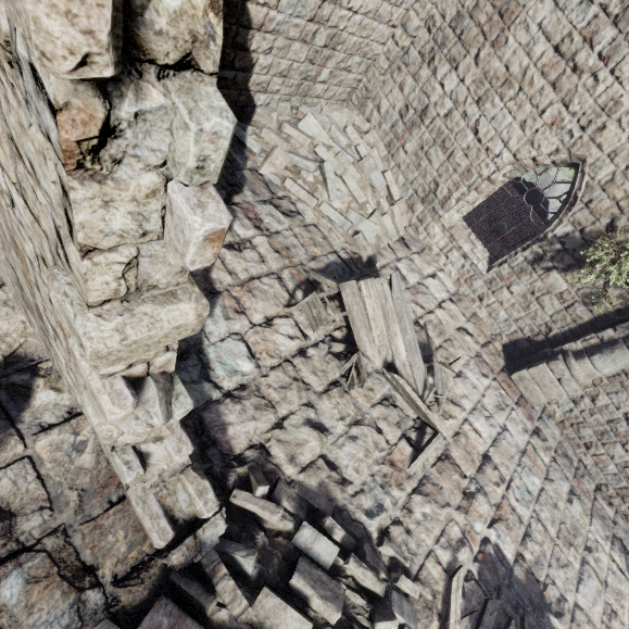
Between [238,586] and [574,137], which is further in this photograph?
[574,137]

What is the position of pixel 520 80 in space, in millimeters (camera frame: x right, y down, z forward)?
(4664, -5255, 7912)

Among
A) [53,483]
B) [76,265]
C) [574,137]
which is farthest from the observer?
[574,137]

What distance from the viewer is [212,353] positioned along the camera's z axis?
567 centimetres

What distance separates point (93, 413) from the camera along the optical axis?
3211 millimetres

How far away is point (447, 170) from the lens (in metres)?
9.59

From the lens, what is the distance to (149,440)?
3666mm

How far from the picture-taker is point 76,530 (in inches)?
153

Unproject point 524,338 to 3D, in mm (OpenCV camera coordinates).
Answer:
(5946, 688, 9683)

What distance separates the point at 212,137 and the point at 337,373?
5.61 metres

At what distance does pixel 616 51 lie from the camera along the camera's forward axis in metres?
6.74

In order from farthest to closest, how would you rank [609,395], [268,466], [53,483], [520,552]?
[609,395], [520,552], [268,466], [53,483]

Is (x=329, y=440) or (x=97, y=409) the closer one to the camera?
(x=97, y=409)

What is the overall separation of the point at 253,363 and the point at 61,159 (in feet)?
15.7

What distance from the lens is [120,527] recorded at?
4.08 m

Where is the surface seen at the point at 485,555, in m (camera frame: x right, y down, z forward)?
(3.25, 4.60, 6.39)

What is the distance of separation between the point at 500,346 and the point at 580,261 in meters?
3.05

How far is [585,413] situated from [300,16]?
11.8m

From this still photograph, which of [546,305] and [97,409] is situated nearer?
[97,409]

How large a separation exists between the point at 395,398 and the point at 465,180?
20.4ft

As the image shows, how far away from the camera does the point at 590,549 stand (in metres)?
8.01

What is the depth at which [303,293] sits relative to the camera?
729cm

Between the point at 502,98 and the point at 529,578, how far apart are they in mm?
10486
